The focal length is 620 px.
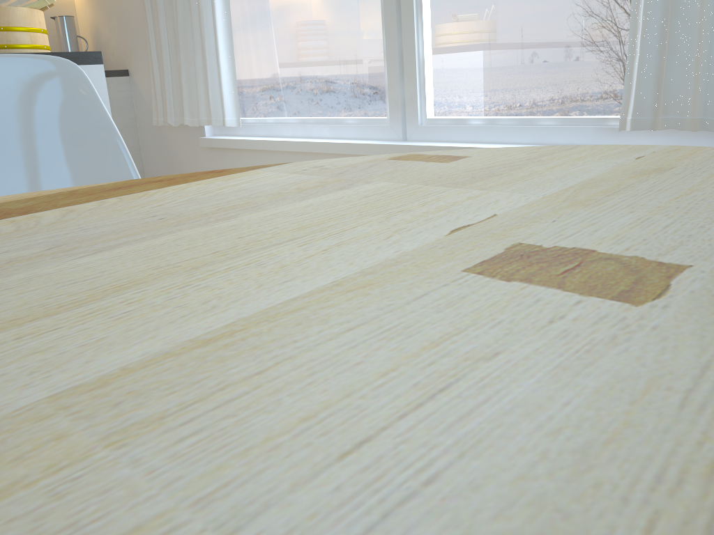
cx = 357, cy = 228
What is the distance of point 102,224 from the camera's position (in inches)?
19.1

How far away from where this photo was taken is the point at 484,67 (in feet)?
7.50

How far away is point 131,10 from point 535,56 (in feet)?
8.48

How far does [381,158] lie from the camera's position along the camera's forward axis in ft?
2.47

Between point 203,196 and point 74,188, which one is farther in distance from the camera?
point 74,188

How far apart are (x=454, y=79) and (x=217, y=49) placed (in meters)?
1.29

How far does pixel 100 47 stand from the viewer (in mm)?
4025

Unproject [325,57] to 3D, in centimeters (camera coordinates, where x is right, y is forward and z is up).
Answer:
(-14, 282, 78)

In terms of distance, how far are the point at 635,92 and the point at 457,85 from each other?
764 millimetres

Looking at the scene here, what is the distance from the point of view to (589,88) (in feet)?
6.70

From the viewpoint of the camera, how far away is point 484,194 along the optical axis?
0.50m

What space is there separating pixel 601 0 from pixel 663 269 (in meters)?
1.92

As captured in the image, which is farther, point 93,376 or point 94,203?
point 94,203

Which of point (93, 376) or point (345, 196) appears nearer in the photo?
point (93, 376)

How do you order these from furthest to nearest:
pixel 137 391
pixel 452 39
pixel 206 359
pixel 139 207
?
pixel 452 39, pixel 139 207, pixel 206 359, pixel 137 391

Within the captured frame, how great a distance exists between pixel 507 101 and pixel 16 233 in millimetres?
2009

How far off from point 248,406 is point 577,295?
15 cm

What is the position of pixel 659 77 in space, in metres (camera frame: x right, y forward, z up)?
(0.85, 1.74, 0.43)

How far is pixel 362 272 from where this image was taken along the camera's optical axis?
33cm

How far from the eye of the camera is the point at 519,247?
0.35 m

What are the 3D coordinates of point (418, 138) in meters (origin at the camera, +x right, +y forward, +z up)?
(0.25, 2.52, 0.37)

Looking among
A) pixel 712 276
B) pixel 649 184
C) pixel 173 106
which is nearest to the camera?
pixel 712 276

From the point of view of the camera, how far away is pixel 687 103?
167cm
